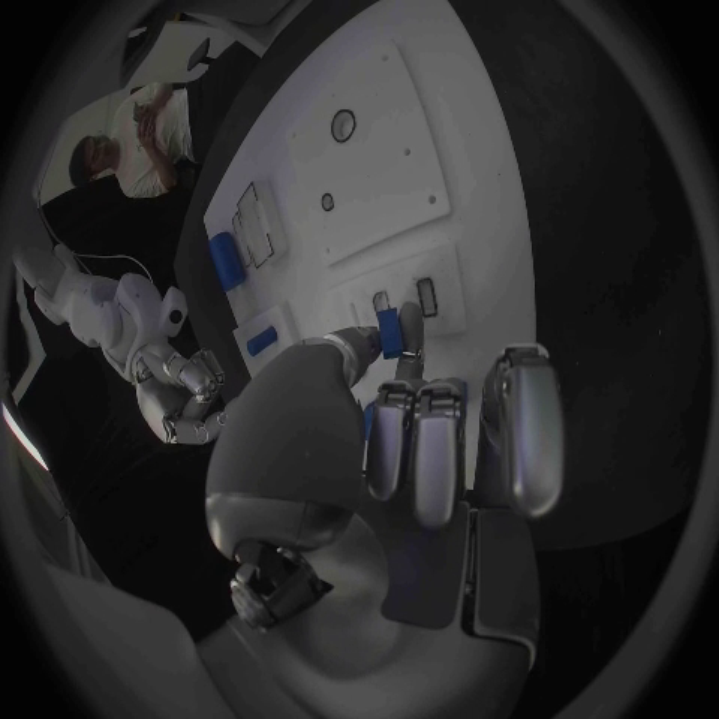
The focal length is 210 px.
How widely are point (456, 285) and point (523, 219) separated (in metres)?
0.059

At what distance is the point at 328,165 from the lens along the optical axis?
12.8 cm

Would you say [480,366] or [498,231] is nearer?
[498,231]

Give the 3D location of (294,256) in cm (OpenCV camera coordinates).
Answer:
(-6.8, -8.3, 18.8)

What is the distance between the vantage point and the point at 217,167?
0.639 feet

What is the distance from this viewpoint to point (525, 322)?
4.49 inches

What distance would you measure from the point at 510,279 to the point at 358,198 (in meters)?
0.115

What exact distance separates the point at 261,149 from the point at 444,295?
8.54 inches

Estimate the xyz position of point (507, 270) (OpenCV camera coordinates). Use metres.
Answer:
(0.096, -0.048, 0.109)

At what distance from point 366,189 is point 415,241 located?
0.047 meters

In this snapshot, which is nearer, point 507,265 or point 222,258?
point 507,265

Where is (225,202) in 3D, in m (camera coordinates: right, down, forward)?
(-0.184, -0.170, 0.205)

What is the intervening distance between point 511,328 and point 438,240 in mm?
73

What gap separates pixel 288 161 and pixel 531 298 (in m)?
0.221

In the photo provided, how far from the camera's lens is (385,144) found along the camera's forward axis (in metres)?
0.105

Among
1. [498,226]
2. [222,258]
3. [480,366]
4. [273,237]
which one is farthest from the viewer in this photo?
[222,258]

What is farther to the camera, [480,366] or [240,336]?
[240,336]

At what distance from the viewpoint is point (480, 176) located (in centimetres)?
9.4

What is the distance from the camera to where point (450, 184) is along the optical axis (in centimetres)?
10.6

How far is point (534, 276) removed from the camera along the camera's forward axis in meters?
0.100

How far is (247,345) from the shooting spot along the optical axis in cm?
20.4

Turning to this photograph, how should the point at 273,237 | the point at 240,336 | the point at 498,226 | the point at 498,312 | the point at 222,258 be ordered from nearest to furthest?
the point at 498,226, the point at 498,312, the point at 273,237, the point at 222,258, the point at 240,336

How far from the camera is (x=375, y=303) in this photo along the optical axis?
6.21 inches
